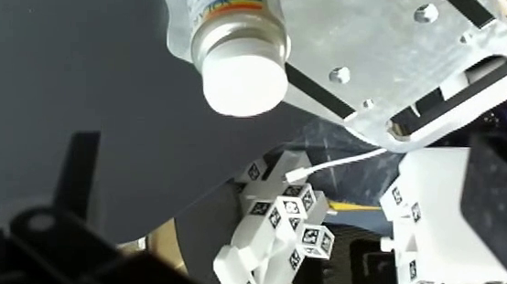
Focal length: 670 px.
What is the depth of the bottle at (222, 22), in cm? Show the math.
Actual size: about 4.5 cm
Opposite edges: (190, 25), (281, 18)
Apparent size = sqrt((281 - 190)^2 + (25 - 18)^2) = 91 px
Distance from the camera = focal length * actual size / apparent size = 670 * 4.5 / 91 = 33.1 cm
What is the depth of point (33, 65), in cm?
48.4
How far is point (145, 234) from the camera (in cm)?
63.9
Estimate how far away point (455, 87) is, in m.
0.482
